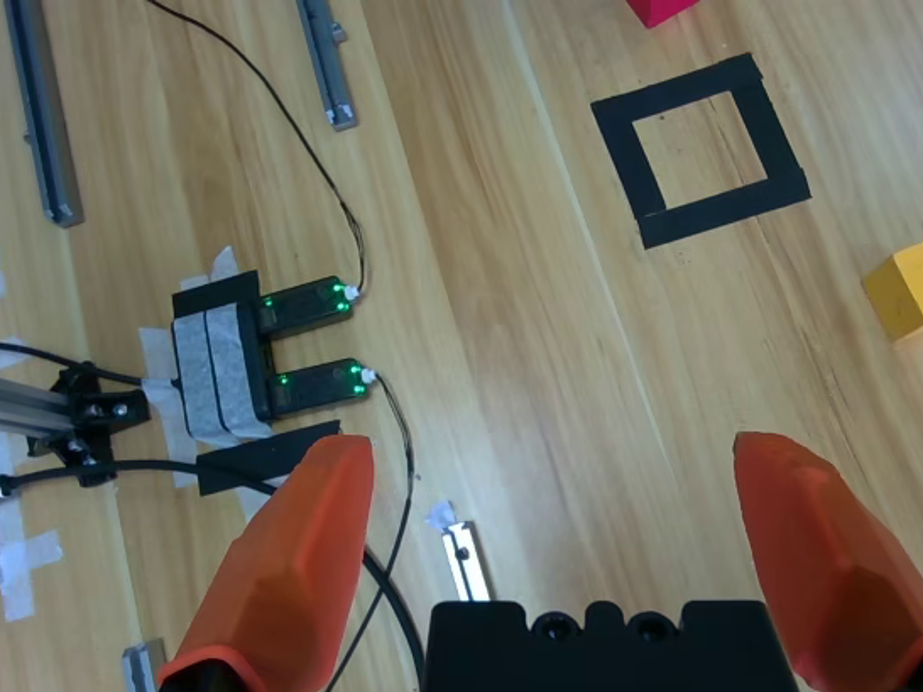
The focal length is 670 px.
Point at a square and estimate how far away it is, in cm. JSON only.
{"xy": [737, 76], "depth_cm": 40.3}
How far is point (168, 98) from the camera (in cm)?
43.3
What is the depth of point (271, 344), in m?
0.396
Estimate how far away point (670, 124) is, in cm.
40.1
